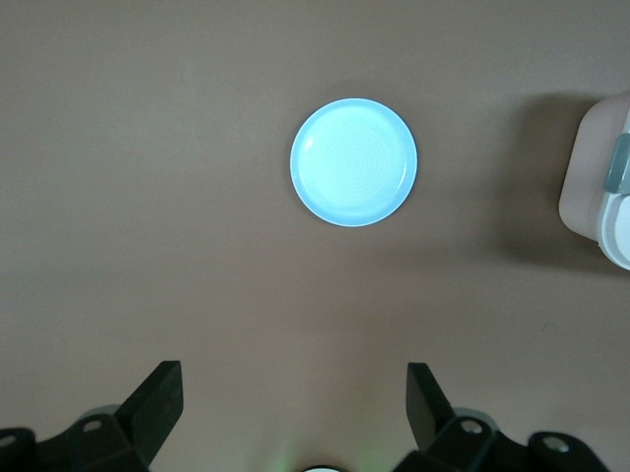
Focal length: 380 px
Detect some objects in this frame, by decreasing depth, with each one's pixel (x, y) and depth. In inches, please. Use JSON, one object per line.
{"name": "light blue plate", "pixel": [353, 161], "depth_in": 22.5}
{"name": "white plastic container", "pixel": [595, 199], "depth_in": 18.4}

